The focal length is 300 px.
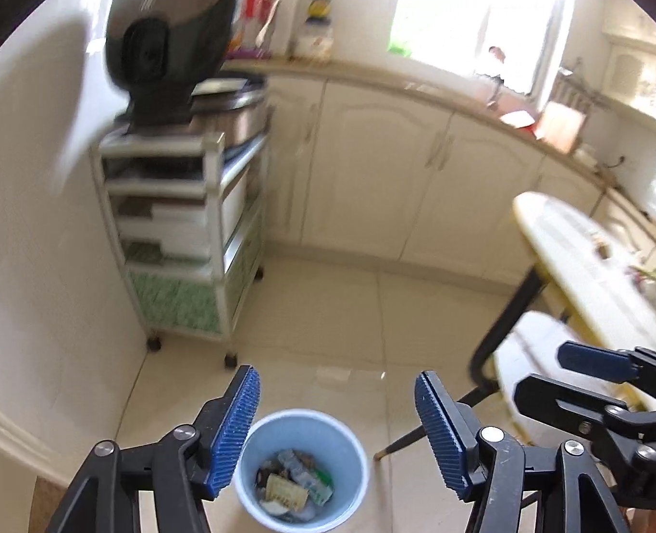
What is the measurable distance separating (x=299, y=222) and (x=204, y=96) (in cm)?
74.0

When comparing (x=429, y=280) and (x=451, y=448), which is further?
(x=429, y=280)

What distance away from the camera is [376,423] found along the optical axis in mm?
805

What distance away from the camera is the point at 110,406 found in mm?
599

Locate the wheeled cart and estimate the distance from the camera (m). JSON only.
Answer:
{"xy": [181, 246], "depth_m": 0.689}

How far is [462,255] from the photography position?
123.2cm

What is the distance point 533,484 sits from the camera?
52 millimetres

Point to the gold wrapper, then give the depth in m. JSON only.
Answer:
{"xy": [286, 489], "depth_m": 0.525}

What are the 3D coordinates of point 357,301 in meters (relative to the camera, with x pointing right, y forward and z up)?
(0.112, 1.166, -0.134)

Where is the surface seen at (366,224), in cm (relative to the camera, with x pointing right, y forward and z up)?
(14.7, 117.9, 16.3)

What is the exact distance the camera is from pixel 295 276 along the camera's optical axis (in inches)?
47.86

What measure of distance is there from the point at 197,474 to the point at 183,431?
1.5 cm

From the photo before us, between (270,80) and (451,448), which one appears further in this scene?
(270,80)

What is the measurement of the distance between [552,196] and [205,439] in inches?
53.77

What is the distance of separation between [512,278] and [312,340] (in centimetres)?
99.1

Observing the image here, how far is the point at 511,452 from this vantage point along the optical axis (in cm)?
5.8

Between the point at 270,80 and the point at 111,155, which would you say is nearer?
the point at 111,155

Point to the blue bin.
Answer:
[301,471]

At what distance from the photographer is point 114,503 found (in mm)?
40

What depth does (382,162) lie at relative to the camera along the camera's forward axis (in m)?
1.009

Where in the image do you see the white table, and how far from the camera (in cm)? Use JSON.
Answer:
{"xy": [589, 289], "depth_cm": 27.2}
